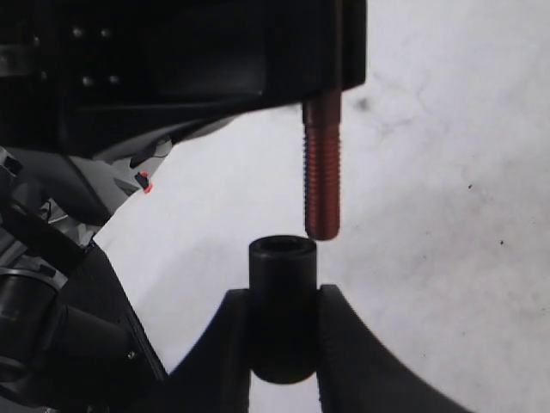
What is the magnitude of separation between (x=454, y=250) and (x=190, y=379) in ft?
0.911

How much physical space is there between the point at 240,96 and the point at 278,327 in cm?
5.7

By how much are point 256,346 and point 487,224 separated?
25.6cm

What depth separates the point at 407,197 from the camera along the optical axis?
0.360m

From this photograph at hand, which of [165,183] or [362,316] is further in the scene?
[165,183]

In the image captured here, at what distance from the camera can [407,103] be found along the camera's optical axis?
0.414 m

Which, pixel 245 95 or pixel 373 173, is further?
pixel 373 173

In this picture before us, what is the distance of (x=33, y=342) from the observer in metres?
0.372

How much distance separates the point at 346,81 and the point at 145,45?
0.178 feet

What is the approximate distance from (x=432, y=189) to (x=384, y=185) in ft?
0.148

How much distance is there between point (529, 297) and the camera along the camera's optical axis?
10.58 inches

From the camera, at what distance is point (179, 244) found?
0.521m

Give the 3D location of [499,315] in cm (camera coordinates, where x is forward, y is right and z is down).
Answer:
(27.4, 14.1, 8.3)

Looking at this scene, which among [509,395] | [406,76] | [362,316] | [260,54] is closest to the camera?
[260,54]

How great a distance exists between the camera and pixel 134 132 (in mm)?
116

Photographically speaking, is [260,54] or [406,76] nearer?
[260,54]

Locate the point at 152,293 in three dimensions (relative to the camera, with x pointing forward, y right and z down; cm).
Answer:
(50.4, -15.5, 12.7)

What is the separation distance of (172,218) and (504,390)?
42.2 centimetres

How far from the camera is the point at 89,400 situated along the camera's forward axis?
1.351ft

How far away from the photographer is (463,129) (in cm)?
36.1

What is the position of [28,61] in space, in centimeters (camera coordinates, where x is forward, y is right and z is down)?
(11.9, -7.1, -3.6)

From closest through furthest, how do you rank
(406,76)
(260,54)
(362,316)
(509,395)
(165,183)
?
(260,54), (509,395), (362,316), (406,76), (165,183)

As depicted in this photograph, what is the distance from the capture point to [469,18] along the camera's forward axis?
42.2cm
